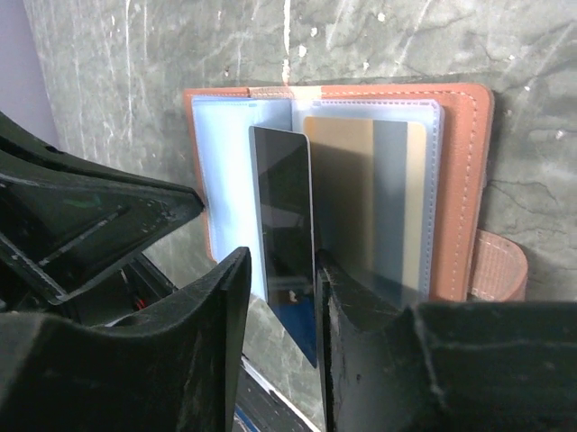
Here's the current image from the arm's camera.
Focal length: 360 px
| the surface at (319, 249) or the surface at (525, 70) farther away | surface at (319, 249) |
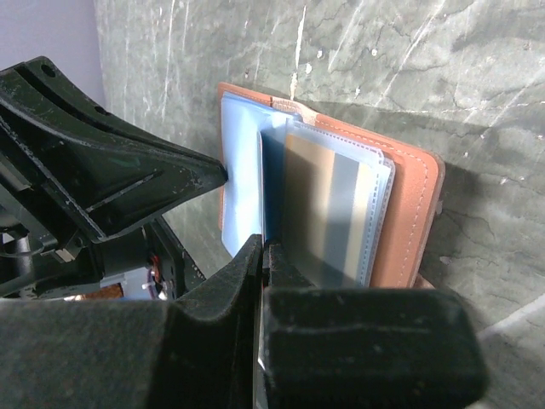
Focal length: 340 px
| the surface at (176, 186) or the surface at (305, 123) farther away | surface at (176, 186) |
